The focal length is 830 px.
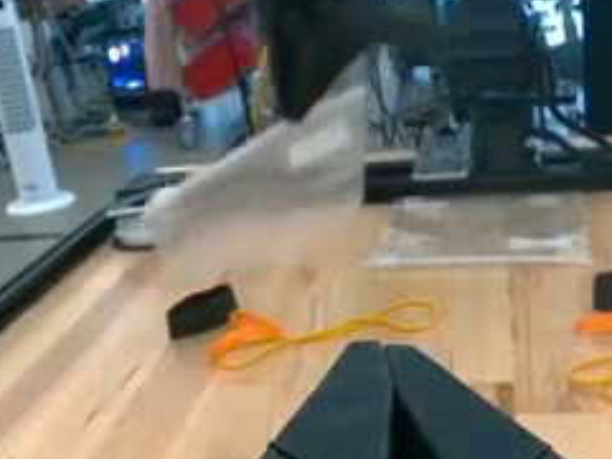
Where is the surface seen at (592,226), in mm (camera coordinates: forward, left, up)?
(646, -226, 2)

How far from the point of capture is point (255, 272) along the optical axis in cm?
64.3

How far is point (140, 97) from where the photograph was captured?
15.607ft

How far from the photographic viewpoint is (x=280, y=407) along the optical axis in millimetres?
456

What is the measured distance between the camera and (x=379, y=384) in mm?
91

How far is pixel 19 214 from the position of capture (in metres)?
3.65

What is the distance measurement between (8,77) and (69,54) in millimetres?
1311

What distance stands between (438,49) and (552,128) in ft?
1.21

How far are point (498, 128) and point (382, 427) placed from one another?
68.2 cm

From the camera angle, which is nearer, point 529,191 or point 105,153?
point 529,191

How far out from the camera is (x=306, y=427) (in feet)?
0.26

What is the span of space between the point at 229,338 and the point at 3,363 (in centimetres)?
15.5

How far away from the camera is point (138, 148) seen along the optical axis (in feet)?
14.24

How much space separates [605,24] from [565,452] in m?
0.80

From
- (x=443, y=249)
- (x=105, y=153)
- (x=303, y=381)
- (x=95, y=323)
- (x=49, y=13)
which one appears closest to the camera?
(x=303, y=381)

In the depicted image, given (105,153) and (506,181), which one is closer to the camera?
(506,181)

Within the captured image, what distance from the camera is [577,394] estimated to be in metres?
0.43

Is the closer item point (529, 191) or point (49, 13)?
point (529, 191)

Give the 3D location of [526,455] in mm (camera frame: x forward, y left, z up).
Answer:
(73, -20, -20)

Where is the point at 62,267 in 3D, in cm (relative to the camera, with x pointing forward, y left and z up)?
(69.4, 20.5, -3.2)

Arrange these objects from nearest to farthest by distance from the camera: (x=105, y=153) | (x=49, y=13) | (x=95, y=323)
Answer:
(x=95, y=323) → (x=105, y=153) → (x=49, y=13)

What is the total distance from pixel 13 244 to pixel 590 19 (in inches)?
105.65

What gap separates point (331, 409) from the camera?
8.4cm
